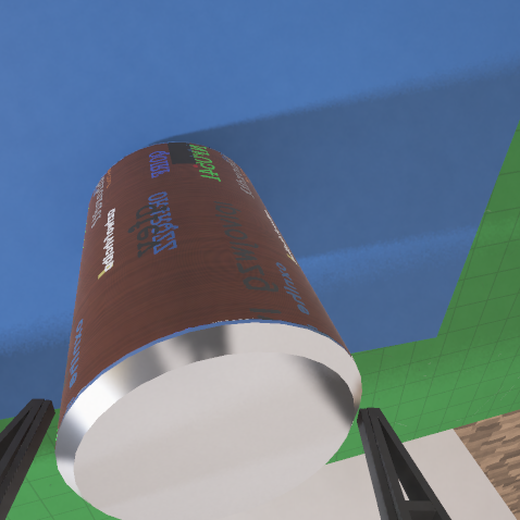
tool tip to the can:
5 centimetres.
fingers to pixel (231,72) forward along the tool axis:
9 centimetres.
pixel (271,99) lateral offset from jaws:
Right: 2 centimetres.
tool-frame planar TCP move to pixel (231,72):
Right: 0 centimetres and up: 8 centimetres.
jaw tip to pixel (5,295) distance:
12 centimetres.
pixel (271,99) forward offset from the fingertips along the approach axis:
9 centimetres.
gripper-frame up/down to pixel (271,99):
Up: 7 centimetres.
